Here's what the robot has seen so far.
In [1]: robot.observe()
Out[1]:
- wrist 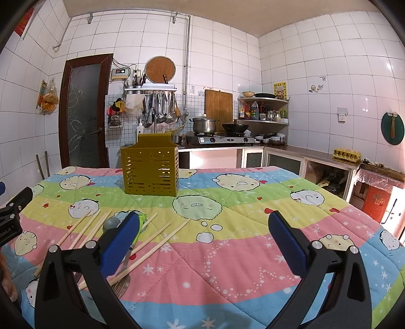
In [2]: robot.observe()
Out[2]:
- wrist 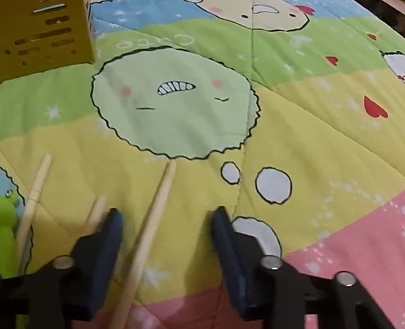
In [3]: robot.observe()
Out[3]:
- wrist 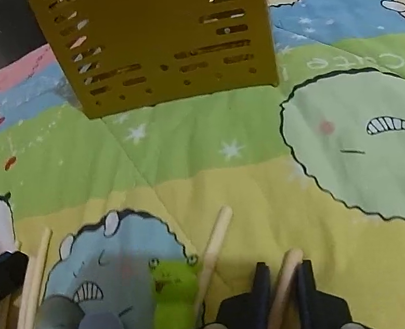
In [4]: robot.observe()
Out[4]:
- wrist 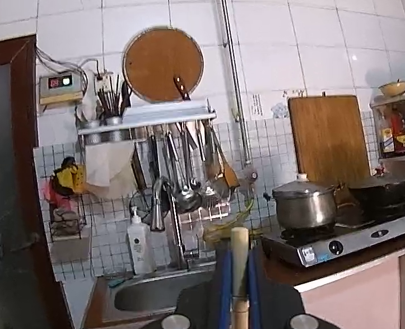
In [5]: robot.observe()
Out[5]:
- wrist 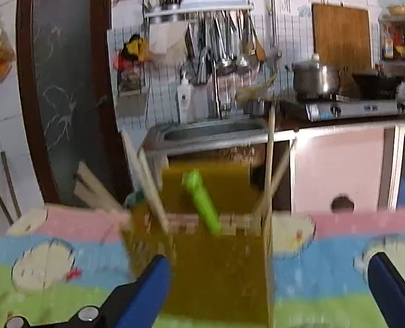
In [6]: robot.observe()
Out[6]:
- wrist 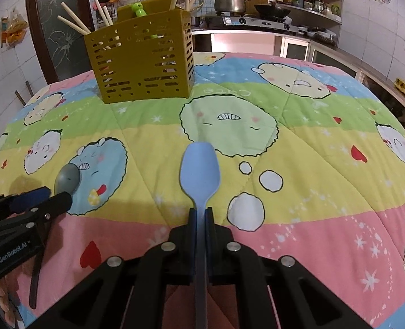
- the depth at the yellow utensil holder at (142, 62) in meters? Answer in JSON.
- {"estimate_m": 0.20}
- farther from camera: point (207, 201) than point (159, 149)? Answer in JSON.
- {"estimate": false}
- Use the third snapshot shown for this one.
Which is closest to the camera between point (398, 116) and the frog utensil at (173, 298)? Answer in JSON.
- {"estimate": "frog utensil at (173, 298)"}
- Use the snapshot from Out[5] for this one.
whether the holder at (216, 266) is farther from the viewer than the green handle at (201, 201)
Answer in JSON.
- {"estimate": false}
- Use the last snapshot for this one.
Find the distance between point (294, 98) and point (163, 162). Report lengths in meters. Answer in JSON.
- {"estimate_m": 0.21}
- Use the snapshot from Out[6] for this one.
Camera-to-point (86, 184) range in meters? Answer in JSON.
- {"estimate_m": 0.15}
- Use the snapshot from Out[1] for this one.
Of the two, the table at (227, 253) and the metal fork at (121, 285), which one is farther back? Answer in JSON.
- {"estimate": "table"}
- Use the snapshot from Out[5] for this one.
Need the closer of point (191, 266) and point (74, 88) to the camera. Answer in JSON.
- {"estimate": "point (191, 266)"}
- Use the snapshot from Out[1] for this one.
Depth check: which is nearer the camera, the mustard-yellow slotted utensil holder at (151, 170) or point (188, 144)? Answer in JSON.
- {"estimate": "mustard-yellow slotted utensil holder at (151, 170)"}
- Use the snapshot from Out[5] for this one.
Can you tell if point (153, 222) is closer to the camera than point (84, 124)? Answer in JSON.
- {"estimate": true}
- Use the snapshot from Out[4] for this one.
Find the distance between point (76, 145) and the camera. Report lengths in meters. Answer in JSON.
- {"estimate_m": 1.44}
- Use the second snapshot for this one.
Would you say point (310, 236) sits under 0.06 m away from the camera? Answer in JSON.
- {"estimate": false}
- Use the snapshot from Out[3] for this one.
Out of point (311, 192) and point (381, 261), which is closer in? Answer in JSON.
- {"estimate": "point (381, 261)"}
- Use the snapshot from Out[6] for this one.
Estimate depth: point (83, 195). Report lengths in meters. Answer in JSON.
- {"estimate_m": 0.14}
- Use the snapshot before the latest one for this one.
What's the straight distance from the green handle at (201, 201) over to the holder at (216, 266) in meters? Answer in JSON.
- {"estimate_m": 0.08}
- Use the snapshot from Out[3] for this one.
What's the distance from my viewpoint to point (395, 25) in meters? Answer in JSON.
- {"estimate_m": 0.21}
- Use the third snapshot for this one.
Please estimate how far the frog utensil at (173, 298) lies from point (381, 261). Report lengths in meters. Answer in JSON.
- {"estimate_m": 0.08}
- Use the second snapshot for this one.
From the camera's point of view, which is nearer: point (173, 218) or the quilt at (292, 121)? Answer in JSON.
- {"estimate": "point (173, 218)"}
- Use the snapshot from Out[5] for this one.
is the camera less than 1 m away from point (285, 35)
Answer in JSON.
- {"estimate": false}
